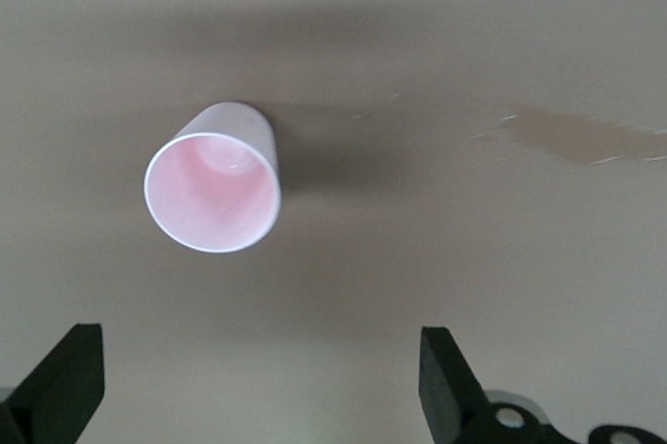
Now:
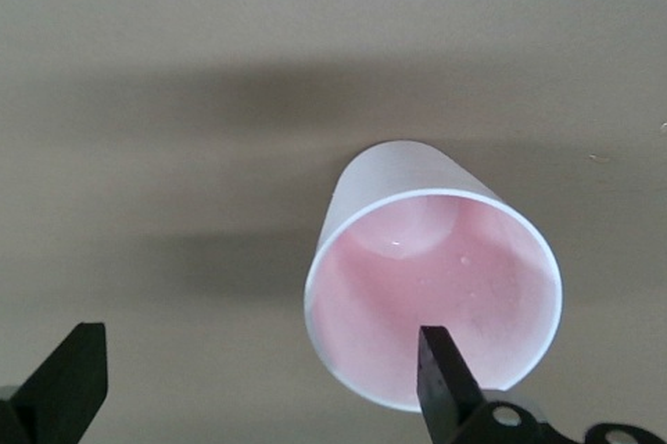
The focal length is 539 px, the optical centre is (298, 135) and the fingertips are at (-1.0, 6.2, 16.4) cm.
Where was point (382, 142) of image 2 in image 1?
[226, 100]
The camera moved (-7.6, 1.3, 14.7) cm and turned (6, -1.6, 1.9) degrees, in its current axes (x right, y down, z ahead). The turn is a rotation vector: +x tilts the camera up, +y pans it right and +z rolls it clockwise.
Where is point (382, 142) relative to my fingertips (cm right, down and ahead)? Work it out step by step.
Match in image 1: (226, 100)
Lens distortion: small
Without the rotation = (226, 100) rotated by (-6, 1.6, -1.9) degrees = (241, 159)
Parallax in x = 241 - 382 = -141 px
Pixels from centre = 241 - 298 = -57 px
Depth = (focal length · move right - pixels from centre · move ahead) / parallax = (539 · (-7.6) - (-57) · 14.7) / (-141) = (-4096.4 - (-837.9)) / (-141) = -3258.5 / (-141) = 23.1 cm
Right of the camera = (x - centre x) · depth / focal length = (382 - 298) · 23.1 / 539 = 3.6 cm
Down from the camera = (y - centre y) · depth / focal length = (142 - 135) · 23.1 / 539 = 0.3 cm
Offset = (right, down, depth) - fingertips = (3.6, 0.3, 23.1) - (-1.0, 6.2, 16.4) = (4.6, -5.9, 6.7) cm
Between the fingers? no
